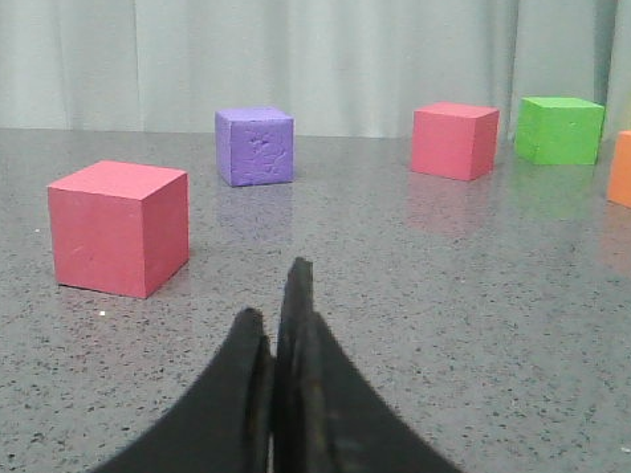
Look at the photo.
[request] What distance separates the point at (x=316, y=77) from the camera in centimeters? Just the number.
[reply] 76.4
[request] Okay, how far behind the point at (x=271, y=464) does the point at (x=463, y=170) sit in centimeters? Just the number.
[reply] 51.1
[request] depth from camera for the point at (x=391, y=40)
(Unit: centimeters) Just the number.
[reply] 74.8
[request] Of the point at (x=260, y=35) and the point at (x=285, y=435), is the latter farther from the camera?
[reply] No
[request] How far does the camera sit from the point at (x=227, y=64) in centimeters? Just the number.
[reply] 75.9
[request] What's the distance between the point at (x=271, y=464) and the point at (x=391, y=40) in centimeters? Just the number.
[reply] 70.3
